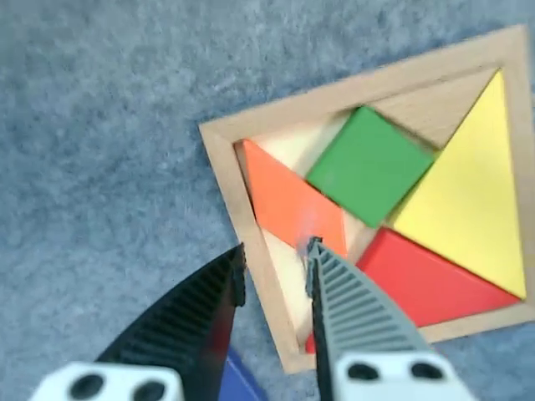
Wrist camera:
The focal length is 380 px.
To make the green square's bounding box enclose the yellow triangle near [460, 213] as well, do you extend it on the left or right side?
Right.
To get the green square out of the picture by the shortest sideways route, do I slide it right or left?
Right.
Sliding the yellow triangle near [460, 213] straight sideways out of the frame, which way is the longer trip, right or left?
Left.
